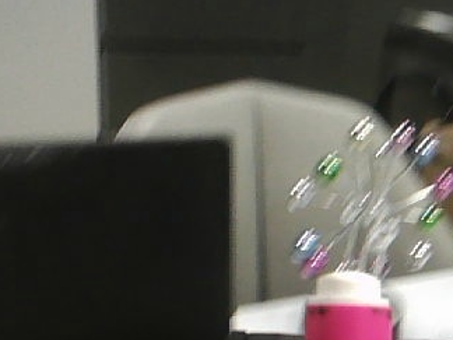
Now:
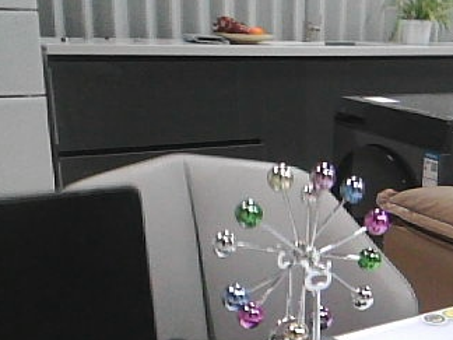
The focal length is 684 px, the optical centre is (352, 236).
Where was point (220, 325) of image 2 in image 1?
[274, 255]
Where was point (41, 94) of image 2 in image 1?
out of view
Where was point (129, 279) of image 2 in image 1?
[216, 226]
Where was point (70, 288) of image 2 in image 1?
[165, 232]
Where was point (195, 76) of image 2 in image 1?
out of view
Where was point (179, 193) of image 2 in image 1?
[246, 127]
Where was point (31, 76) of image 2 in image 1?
out of view
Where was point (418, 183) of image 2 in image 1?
out of view
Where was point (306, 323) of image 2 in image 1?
hidden
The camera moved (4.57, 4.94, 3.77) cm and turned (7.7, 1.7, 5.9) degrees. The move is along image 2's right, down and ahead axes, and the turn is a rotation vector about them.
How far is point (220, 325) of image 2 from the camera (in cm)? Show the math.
Same point in image 1: (274, 255)
Lens distortion: small
Corrected for the turn = (274, 255) rotated by (-7.7, -1.7, -5.9) degrees = (259, 357)
Parallax in x = 259 - 220 = 39 px
Pixels from centre = 259 - 352 = -93 px
Depth = (focal length * move right - pixels from centre * move ahead) / parallax = (684 * 4.57 - (-93) * 3.77) / 39 = (3125.88 - (-350.61)) / 39 = 3476.49 / 39 = 89.1 cm
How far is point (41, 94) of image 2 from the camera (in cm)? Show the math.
Same point in image 1: out of view, so can't triangulate
Depth: about 276.9 cm
